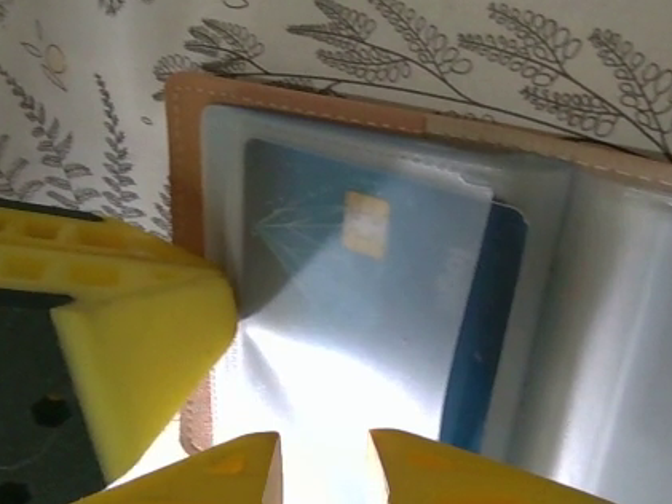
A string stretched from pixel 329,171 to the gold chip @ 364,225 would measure 0.5 inches.
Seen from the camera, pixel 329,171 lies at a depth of 4.4 inches.
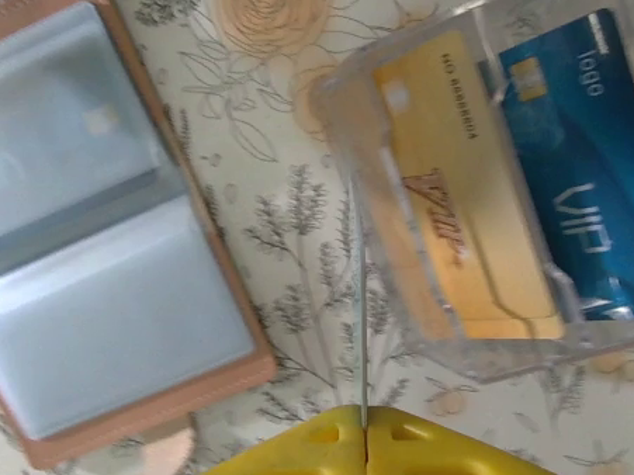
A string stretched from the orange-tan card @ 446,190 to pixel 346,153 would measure 1.8 inches.
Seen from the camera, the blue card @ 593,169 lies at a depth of 5.6 inches.
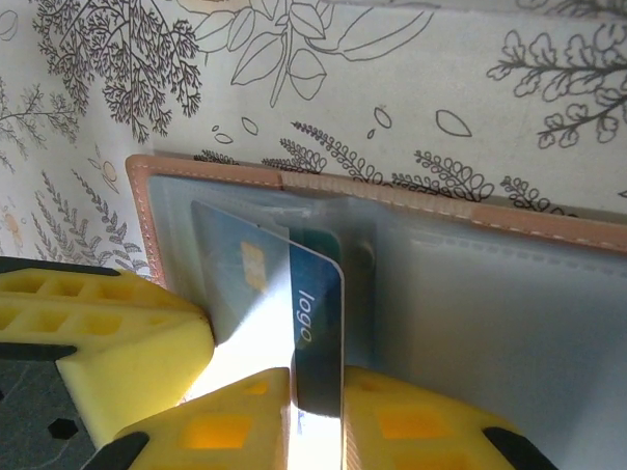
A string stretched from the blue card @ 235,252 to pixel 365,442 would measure 2.3 inches.
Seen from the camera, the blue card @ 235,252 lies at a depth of 4.1 inches.
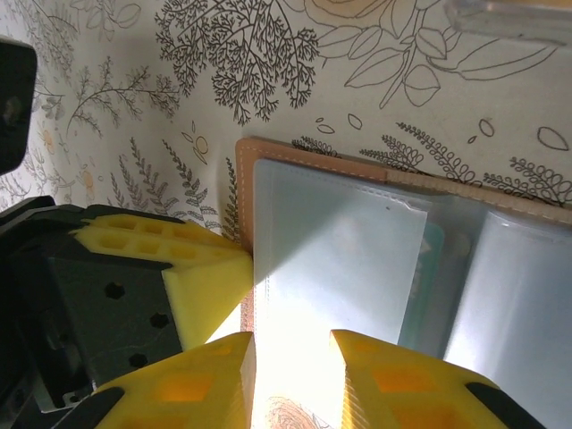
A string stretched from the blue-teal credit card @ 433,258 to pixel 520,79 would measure 1.8 inches.
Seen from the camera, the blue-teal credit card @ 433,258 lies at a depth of 3.7 inches.
